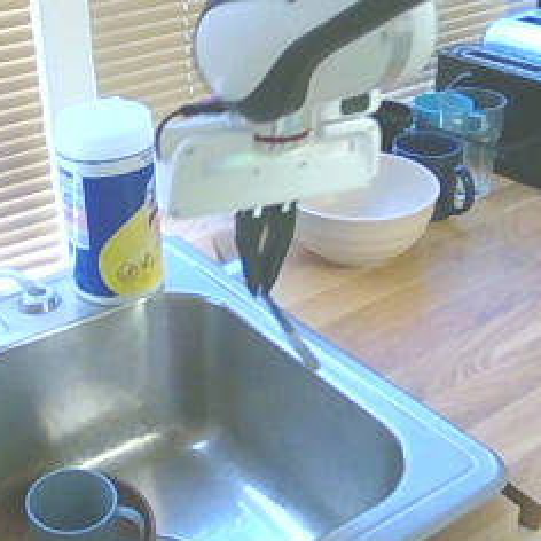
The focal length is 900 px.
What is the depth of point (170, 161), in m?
0.726
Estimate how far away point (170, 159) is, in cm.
72.6
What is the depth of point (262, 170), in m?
0.758
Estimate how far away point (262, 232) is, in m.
0.793
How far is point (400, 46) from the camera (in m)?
0.612
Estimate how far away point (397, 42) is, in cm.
60.9
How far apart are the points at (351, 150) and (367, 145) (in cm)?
1.4
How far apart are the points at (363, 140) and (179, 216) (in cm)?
17.4
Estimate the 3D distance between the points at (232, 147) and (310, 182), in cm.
8.8
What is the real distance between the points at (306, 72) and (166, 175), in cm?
21.3
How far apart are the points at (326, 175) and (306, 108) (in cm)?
20.3
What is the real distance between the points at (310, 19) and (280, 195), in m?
0.270
